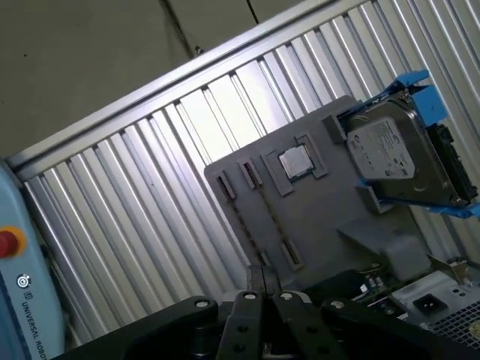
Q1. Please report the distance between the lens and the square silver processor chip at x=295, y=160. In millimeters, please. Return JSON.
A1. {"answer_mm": 356}

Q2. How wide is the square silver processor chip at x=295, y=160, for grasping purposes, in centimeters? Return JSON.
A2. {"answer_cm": 3.3}

